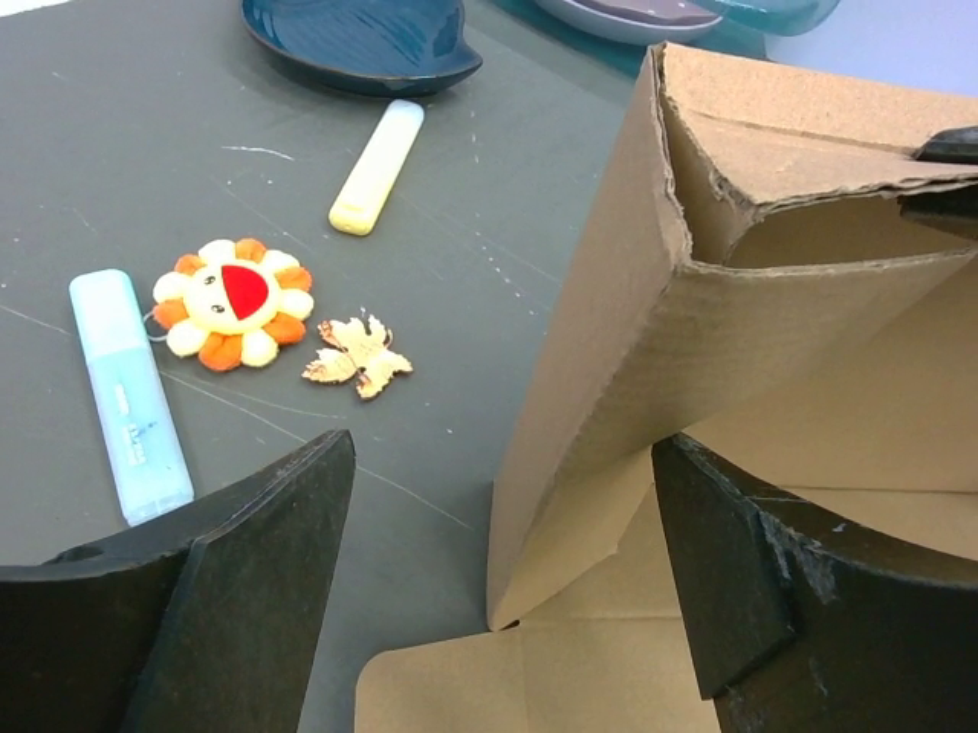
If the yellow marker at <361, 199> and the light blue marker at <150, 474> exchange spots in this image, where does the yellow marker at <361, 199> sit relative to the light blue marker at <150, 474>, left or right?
left
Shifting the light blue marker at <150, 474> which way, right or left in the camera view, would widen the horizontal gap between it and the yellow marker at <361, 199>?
left
